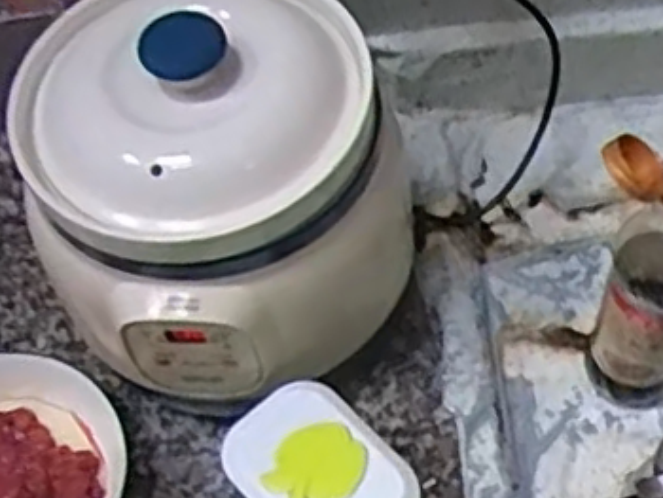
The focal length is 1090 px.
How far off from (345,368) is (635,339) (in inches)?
7.94

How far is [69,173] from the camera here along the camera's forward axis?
63.6cm

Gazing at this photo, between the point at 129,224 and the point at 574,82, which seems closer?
the point at 129,224

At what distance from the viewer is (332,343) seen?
683mm

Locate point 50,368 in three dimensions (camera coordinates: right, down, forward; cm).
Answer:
(-18.8, 8.1, 74.3)

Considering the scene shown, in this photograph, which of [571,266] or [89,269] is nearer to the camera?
[89,269]

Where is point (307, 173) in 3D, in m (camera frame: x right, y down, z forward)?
(-0.012, -0.041, 0.601)

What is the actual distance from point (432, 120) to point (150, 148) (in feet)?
1.055

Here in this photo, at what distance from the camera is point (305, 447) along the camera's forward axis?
2.047 feet

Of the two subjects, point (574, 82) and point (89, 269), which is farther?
point (574, 82)

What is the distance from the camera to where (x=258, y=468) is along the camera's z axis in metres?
0.627

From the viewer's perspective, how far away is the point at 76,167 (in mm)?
634

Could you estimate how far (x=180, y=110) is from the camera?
61.6 cm

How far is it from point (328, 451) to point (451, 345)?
6.62 inches

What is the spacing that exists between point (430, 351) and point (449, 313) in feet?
0.112

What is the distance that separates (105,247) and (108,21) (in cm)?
14.2

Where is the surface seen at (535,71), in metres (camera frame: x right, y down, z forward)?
(0.159, -0.138, 0.844)

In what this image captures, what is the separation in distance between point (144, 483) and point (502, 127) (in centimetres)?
40.3

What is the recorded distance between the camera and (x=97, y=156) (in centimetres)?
62.9

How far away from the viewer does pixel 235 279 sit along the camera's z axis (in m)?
0.623

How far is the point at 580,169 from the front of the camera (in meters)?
0.867
